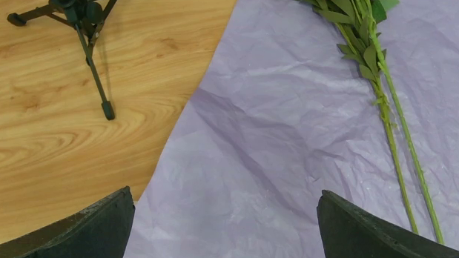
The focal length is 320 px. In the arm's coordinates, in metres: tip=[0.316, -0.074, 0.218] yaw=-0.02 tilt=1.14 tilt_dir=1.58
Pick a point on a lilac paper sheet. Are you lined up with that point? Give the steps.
Lilac paper sheet: pixel (278, 139)
Going straight down, the gripper lands at: (234, 217)
Gap right in the image ≈ 0.046 m
Gap up in the image ≈ 0.086 m
Image right, in the arm's axes = (cos(yaw), sin(yaw)) = (cos(-0.02), sin(-0.02)) = (1.000, -0.020)
Image up, in the arm's axes = (-sin(yaw), cos(yaw)) = (0.020, 1.000)
Move = gap right × image right + gap up × image up = 0.046 × (1.000, -0.020) + 0.086 × (0.020, 1.000) = (0.048, 0.085) m
Goal = tip + move = (0.316, -0.074) + (0.048, 0.085) = (0.364, 0.011) m
Distance to move = √(0.048² + 0.085²) = 0.098 m
Lined up (within 0.02 m)? 0.098 ≥ 0.02, so no
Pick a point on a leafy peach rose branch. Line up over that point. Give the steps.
Leafy peach rose branch: pixel (352, 1)
Going straight down, the gripper lands at: (234, 217)
Gap right in the image ≈ 0.131 m
Gap up in the image ≈ 0.241 m
Image right, in the arm's axes = (cos(yaw), sin(yaw)) = (cos(-0.02), sin(-0.02)) = (1.000, -0.020)
Image up, in the arm's axes = (-sin(yaw), cos(yaw)) = (0.020, 1.000)
Move = gap right × image right + gap up × image up = 0.131 × (1.000, -0.020) + 0.241 × (0.020, 1.000) = (0.136, 0.238) m
Goal = tip + move = (0.316, -0.074) + (0.136, 0.238) = (0.452, 0.164) m
Distance to move = √(0.136² + 0.238²) = 0.274 m
Lined up before moving (within 0.02 m)? 0.274 ≥ 0.02, so no
